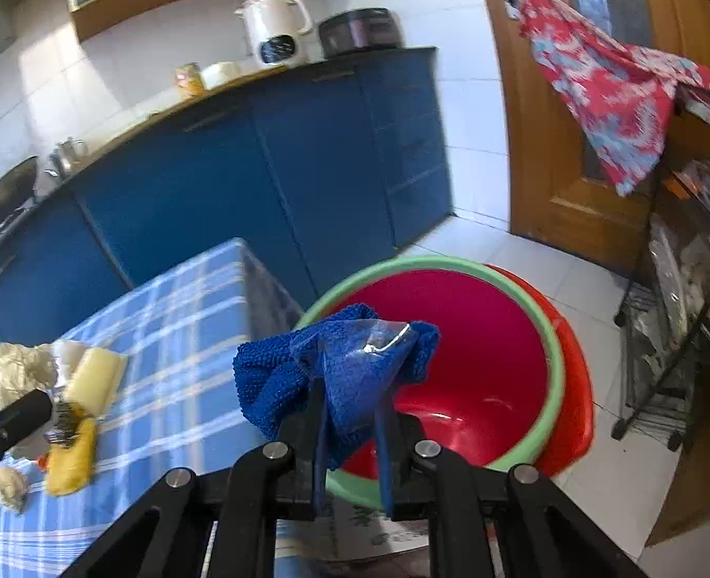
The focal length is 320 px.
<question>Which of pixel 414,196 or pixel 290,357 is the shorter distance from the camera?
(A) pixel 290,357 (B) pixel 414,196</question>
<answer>(A) pixel 290,357</answer>
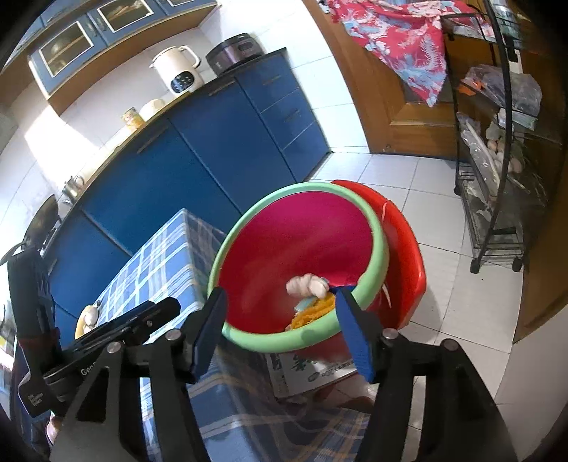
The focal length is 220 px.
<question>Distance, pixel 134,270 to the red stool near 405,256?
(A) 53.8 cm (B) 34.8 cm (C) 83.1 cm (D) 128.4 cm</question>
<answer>(A) 53.8 cm</answer>
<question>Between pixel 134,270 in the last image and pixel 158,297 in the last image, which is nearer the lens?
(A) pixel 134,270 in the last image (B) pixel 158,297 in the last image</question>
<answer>(B) pixel 158,297 in the last image</answer>
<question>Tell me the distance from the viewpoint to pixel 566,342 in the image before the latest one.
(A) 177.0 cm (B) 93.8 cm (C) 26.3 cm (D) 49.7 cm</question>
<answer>(C) 26.3 cm</answer>
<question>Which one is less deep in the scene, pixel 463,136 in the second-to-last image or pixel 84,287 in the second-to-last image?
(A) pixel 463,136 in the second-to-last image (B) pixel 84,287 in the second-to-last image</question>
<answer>(B) pixel 84,287 in the second-to-last image</answer>
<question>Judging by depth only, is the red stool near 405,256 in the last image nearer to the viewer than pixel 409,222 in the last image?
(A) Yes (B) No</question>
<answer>(A) Yes</answer>
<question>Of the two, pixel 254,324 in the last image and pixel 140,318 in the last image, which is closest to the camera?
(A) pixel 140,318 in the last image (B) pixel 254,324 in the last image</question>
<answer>(A) pixel 140,318 in the last image</answer>
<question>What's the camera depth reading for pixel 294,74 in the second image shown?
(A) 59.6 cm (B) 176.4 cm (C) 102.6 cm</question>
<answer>(C) 102.6 cm</answer>
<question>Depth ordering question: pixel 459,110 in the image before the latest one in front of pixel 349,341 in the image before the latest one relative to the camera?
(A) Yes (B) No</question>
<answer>(B) No</answer>
